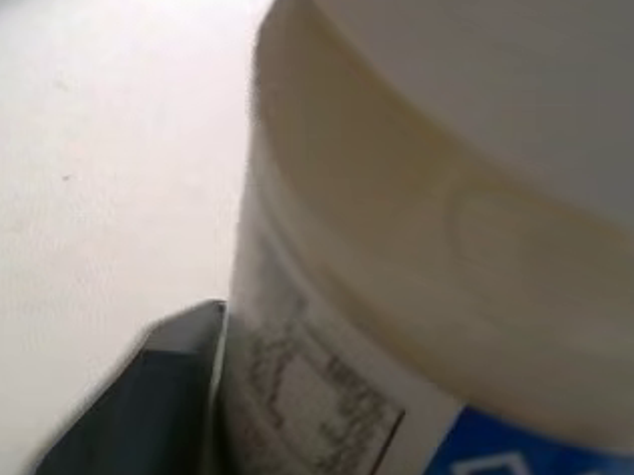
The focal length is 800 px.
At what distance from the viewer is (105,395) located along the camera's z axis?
0.077 m

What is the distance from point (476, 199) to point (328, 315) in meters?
0.014

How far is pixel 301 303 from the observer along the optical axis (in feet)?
0.202

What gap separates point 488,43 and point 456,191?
1.1 cm

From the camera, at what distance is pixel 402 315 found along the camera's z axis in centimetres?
5.6

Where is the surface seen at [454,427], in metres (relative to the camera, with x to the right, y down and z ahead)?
(0.010, 0.014, 0.058)

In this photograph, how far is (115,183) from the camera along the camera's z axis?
14.2 centimetres

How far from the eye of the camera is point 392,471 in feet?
0.208

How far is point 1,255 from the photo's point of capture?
0.416ft

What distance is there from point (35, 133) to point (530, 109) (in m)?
0.120

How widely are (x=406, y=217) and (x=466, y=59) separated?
0.012 metres

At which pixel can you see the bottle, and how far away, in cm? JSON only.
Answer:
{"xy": [536, 405], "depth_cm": 5.5}

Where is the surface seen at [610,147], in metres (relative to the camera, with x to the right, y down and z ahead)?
(0.018, -0.006, 0.048)

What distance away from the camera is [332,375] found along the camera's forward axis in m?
0.062

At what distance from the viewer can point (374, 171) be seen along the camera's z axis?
57 mm
